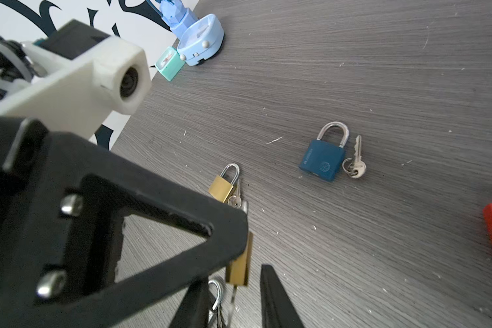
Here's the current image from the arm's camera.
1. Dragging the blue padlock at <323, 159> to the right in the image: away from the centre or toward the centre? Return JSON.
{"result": "away from the centre"}
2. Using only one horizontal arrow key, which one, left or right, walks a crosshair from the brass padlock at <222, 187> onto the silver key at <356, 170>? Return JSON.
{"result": "right"}
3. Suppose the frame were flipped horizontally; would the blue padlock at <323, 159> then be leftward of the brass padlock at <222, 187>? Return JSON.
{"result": "yes"}
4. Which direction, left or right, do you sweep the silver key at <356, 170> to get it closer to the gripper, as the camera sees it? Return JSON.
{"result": "left"}
